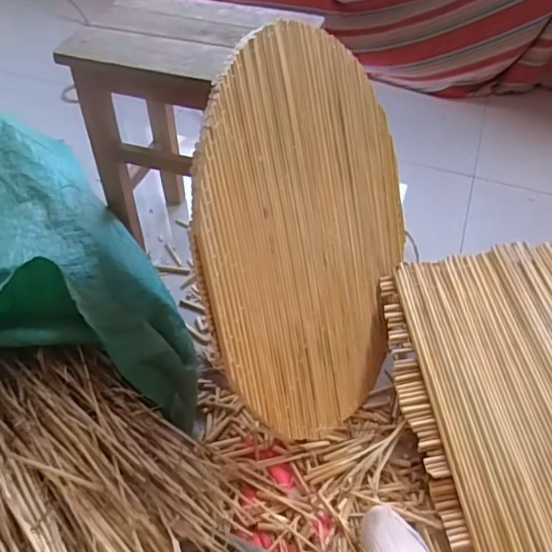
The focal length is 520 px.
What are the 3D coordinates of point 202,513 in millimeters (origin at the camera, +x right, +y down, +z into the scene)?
(-97, 315, 688)

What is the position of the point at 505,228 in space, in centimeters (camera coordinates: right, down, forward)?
(54.6, -11.3, 123.5)

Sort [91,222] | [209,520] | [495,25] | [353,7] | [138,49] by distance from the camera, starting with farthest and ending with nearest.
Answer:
[353,7] → [495,25] → [91,222] → [138,49] → [209,520]

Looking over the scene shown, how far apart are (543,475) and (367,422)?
267 mm

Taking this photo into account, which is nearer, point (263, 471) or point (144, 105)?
point (263, 471)

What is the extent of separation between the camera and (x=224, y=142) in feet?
1.841

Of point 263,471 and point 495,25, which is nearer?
point 263,471

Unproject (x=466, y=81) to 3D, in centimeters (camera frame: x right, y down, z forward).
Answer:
(55.0, -56.2, 149.9)

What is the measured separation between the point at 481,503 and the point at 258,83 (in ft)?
2.143

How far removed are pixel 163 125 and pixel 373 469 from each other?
0.755m

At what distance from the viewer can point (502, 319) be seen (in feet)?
2.939

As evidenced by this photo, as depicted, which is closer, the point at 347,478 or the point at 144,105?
the point at 347,478

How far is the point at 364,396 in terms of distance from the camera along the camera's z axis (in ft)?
2.886

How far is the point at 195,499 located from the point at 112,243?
443mm

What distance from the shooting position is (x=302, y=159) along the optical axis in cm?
70.1

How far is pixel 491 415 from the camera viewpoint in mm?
806

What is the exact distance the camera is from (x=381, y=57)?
158.6 cm

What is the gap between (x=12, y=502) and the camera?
25.82 inches

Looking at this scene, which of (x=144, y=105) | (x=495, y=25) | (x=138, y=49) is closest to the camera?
(x=138, y=49)

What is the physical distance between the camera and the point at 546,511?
740 millimetres

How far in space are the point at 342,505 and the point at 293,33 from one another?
0.669 metres

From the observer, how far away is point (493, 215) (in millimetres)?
1239

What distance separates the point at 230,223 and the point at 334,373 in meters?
0.321
